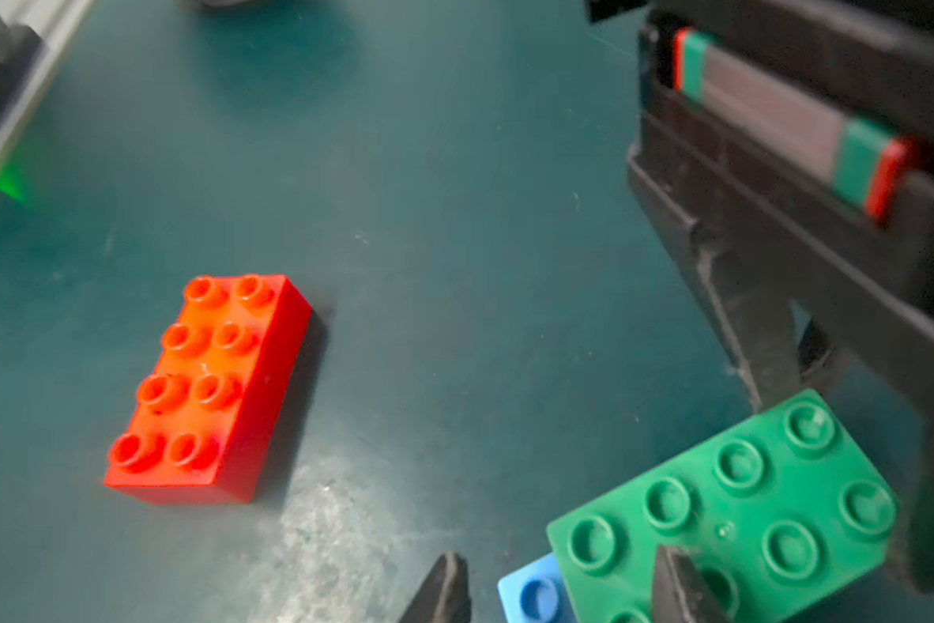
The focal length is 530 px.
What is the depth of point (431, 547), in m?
0.145
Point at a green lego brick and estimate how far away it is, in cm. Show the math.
Pixel: (778, 506)
Edge pixels: (579, 622), (866, 459)
Size in the image = √((866 − 579)² + (622 − 459)²) = 330 px
True size ≈ 6.7 cm
Distance from the camera = focal length × true size / size in the image = 530 × 6.7 / 330 = 10.8 cm
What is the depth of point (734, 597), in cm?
10.1
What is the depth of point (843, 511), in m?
0.105
